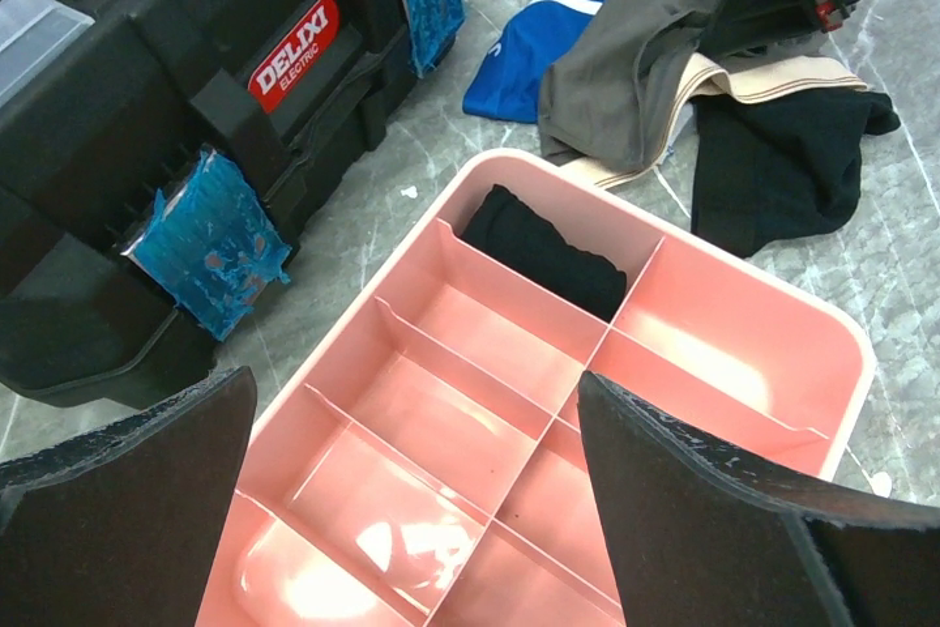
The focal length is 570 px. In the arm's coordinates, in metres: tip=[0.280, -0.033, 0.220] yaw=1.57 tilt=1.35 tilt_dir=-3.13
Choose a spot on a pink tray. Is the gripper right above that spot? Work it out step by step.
Pink tray: pixel (413, 519)
Going straight down, the gripper lands at: (444, 499)
Gap right in the picture ≈ -0.019 m
Gap up in the picture ≈ -0.010 m
Picture right, in the arm's axes = (cos(yaw), sin(yaw)) = (cos(1.57), sin(1.57)) = (0.001, 1.000)
Picture up, in the arm's axes = (-sin(yaw), cos(yaw)) = (-1.000, 0.001)
Move = gap right × picture right + gap up × picture up = -0.019 × (0.001, 1.000) + (-0.010) × (-1.000, 0.001) = (0.010, -0.019) m
Goal = tip + move = (0.280, -0.033) + (0.010, -0.019) = (0.290, -0.052) m
Length of the move = √(0.010² + (-0.019)²) = 0.021 m
Lined up (within 0.02 m)? 0.021 ≥ 0.02, so no
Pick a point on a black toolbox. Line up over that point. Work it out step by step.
Black toolbox: pixel (9, 277)
Going straight down, the gripper lands at: (444, 499)
Gap right in the picture ≈ -0.155 m
Gap up in the picture ≈ 0.053 m
Picture right, in the arm's axes = (cos(yaw), sin(yaw)) = (cos(1.57), sin(1.57)) = (0.001, 1.000)
Picture up, in the arm's axes = (-sin(yaw), cos(yaw)) = (-1.000, 0.001)
Move = gap right × picture right + gap up × picture up = -0.155 × (0.001, 1.000) + 0.053 × (-1.000, 0.001) = (-0.053, -0.155) m
Goal = tip + move = (0.280, -0.033) + (-0.053, -0.155) = (0.227, -0.188) m
Length of the move = √((-0.053)² + (-0.155)²) = 0.164 m
Lined up before moving (within 0.02 m)? 0.164 ≥ 0.02, so no
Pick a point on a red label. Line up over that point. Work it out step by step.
Red label: pixel (306, 42)
Going straight down, the gripper lands at: (444, 499)
Gap right in the picture ≈ -0.068 m
Gap up in the picture ≈ 0.211 m
Picture right, in the arm's axes = (cos(yaw), sin(yaw)) = (cos(1.57), sin(1.57)) = (0.001, 1.000)
Picture up, in the arm's axes = (-sin(yaw), cos(yaw)) = (-1.000, 0.001)
Move = gap right × picture right + gap up × picture up = -0.068 × (0.001, 1.000) + 0.211 × (-1.000, 0.001) = (-0.211, -0.068) m
Goal = tip + move = (0.280, -0.033) + (-0.211, -0.068) = (0.069, -0.101) m
Length of the move = √((-0.211)² + (-0.068)²) = 0.222 m
Lined up before moving (within 0.02 m)? 0.222 ≥ 0.02, so no
